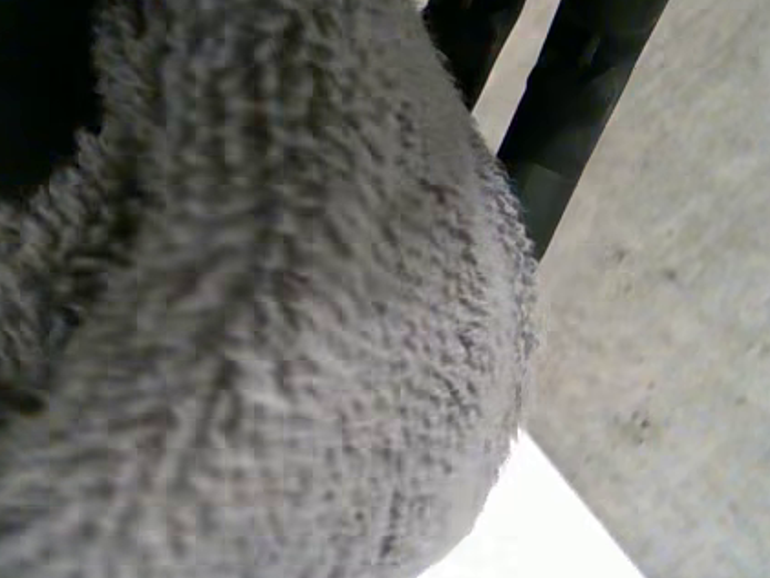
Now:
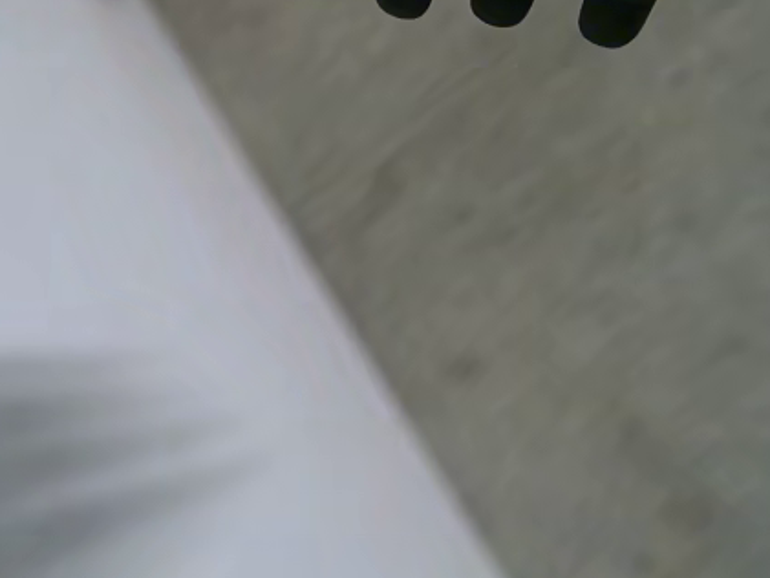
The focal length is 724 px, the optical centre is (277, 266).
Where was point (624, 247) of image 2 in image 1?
out of view
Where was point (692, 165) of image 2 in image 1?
out of view
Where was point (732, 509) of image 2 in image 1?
out of view
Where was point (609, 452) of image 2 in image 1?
out of view
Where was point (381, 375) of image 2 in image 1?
[539, 443]
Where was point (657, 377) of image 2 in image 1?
out of view
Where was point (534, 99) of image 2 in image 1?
[684, 121]
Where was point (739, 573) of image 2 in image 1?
out of view
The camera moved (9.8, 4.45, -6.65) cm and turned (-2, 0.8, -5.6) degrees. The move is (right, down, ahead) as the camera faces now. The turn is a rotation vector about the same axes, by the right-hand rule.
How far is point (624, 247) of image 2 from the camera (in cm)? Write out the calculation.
Match in image 1: out of view, so can't triangulate
Depth by eye ≈ 59.1 cm
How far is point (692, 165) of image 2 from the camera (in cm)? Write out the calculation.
Match in image 1: out of view, so can't triangulate
Depth by eye ≈ 57.4 cm
